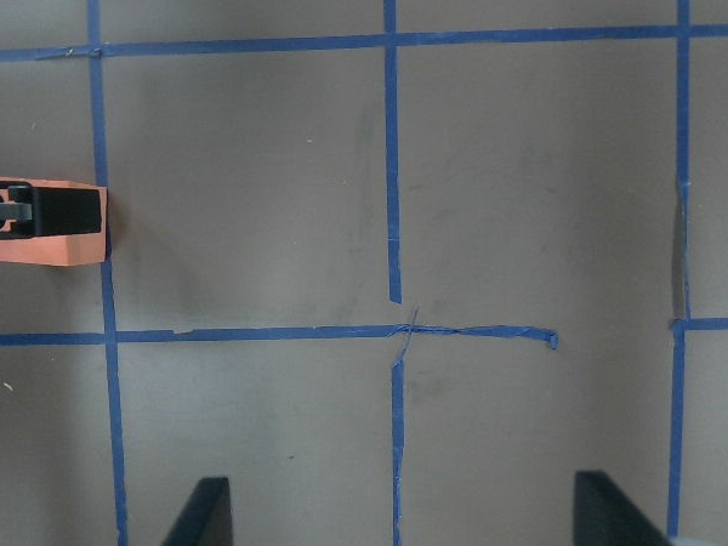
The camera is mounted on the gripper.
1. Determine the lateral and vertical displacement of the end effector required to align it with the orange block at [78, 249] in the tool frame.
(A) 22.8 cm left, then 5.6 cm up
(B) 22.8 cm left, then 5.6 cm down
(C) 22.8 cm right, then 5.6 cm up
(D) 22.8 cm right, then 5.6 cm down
A
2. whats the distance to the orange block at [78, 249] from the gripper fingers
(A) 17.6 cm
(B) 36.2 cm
B
